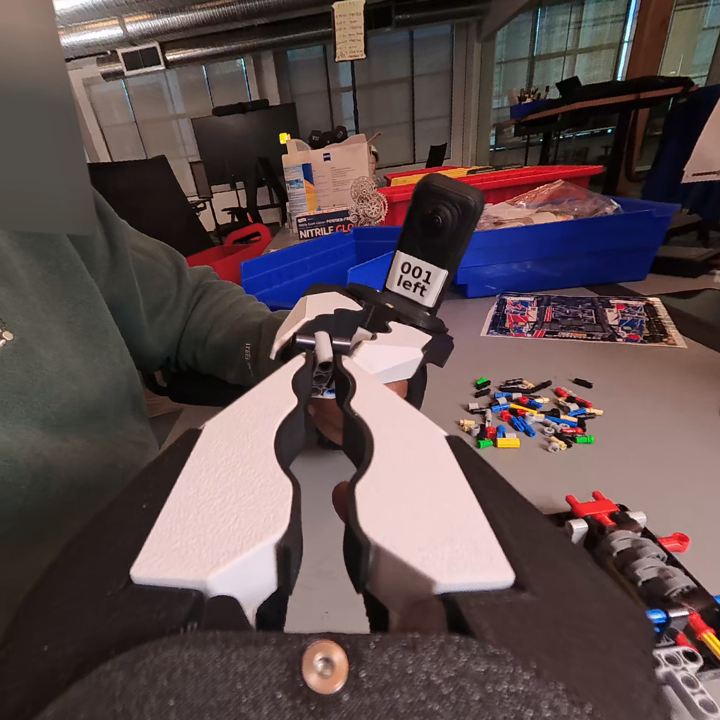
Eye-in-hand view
Distance of the spot at pixel (474, 607) from the lens (cm)? A rough figure will do. Leave out the unit.
Answer:
6
How far away does the spot at pixel (280, 506) sit from the point where this was shot (cm)? A rough figure will do. Leave out the unit.
Answer:
7
Need depth of the spot at pixel (484, 297) from the camera. (Unit: cm) A rough figure will do. Leave out the unit.
Answer:
65
Relative to the camera, is the spot at pixel (377, 506) nearer than the spot at pixel (375, 239)?
Answer:
yes
what is distance of the spot at pixel (653, 51) to the camera
(Unit: cm) A rough figure will do. Leave out the unit.
Answer:
371
Find the real distance, not the image one, between the spot at pixel (377, 506) and the spot at pixel (484, 297). (Unit: cm) A rough figure will do. Leave out the unit.
Answer:
61
the depth at the spot at pixel (448, 531) (cm)? A rough figure will do. Leave out the unit.
Answer:
7
